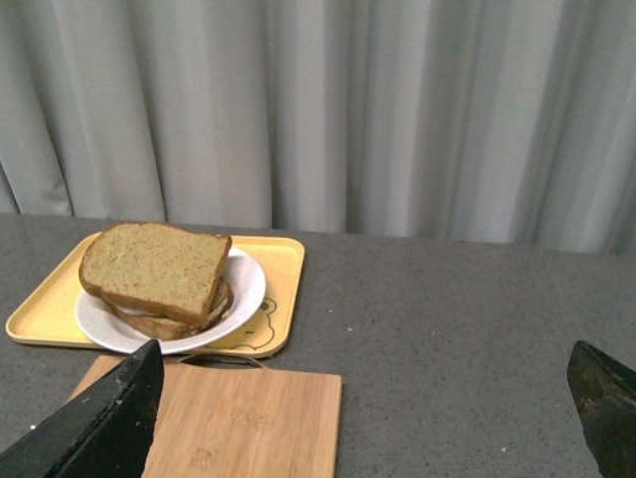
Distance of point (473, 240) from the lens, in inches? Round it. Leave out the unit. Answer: 29
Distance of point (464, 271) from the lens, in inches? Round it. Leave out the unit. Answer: 25
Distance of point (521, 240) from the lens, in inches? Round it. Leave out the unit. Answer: 28
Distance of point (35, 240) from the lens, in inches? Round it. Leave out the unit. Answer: 27
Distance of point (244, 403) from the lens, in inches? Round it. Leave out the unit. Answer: 17
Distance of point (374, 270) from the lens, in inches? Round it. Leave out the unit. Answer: 25
